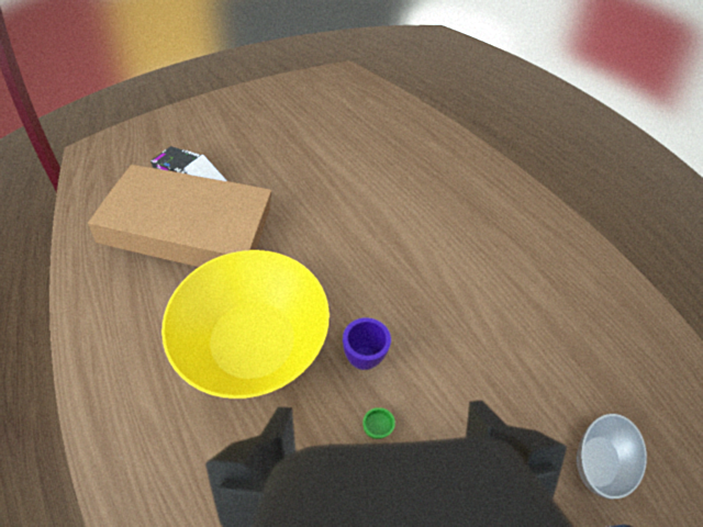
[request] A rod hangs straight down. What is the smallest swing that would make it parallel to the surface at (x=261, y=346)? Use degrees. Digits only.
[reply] 90
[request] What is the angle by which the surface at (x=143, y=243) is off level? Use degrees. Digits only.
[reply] 90
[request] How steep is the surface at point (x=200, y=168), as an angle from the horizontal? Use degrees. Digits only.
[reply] 42
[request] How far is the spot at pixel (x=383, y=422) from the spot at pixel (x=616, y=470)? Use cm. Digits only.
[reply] 28
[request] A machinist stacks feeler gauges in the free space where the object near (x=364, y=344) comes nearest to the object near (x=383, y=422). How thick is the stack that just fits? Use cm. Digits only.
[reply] 4
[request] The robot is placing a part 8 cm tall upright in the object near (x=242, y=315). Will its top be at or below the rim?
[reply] no
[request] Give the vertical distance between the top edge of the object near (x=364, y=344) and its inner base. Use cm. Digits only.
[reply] 4
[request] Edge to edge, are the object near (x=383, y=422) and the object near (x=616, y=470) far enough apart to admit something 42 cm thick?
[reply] no
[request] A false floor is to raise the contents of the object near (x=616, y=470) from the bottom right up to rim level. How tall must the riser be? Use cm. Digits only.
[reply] 3
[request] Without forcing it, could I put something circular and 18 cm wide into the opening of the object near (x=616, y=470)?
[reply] no
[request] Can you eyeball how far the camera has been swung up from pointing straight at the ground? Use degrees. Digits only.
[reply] 40
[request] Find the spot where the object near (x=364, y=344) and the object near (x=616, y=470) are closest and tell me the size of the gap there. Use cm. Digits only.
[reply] 23
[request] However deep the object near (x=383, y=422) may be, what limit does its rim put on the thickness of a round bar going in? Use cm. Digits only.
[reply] 3
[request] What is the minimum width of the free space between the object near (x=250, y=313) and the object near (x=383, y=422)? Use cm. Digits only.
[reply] 7
